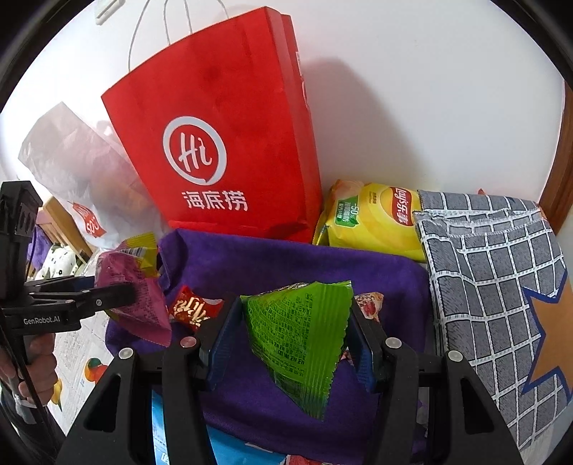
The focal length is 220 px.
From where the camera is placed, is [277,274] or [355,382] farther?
[277,274]

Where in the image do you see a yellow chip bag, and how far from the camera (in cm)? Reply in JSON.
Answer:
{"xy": [372, 218], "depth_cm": 24.8}

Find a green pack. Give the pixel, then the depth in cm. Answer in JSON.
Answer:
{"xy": [301, 333], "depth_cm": 7.9}

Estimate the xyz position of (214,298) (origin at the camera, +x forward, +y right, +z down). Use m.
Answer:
(0.253, -0.094, 0.068)

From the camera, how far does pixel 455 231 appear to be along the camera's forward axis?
210 mm

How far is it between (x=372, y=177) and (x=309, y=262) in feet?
0.536

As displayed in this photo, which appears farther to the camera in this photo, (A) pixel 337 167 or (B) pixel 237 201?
(A) pixel 337 167

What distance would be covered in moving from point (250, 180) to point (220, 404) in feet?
0.743

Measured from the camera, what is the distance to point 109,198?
0.247m

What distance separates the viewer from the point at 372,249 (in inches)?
9.44

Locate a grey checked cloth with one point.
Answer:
(494, 272)

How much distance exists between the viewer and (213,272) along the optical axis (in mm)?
281

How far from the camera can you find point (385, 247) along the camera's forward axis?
23.5 centimetres

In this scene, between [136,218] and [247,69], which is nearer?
[247,69]

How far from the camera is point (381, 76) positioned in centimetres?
19.6

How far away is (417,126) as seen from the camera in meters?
0.230

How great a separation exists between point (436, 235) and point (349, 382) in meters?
0.166

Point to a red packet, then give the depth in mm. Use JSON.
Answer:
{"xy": [193, 308], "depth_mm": 224}

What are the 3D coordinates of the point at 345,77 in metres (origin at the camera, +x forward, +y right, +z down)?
(0.209, 0.067, -0.205)

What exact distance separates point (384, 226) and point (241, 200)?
0.166 metres

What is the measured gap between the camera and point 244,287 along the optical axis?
0.846ft
